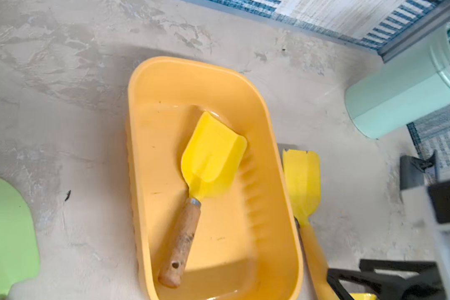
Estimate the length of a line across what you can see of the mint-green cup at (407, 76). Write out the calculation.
Real span: about 9.9 cm
Opposite edges: (395, 57), (430, 112)
Span in the image = sqrt((430 - 395)^2 + (112 - 57)^2) = 65 px
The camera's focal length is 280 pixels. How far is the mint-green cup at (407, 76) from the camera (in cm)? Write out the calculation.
Depth = focal length * real span / span in the image = 280 * 9.9 / 65 = 42.6 cm
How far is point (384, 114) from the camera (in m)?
0.477
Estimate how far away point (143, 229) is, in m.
0.226
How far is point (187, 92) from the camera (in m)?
0.333
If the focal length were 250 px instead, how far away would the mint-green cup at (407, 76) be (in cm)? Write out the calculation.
Depth = focal length * real span / span in the image = 250 * 9.9 / 65 = 38.1 cm
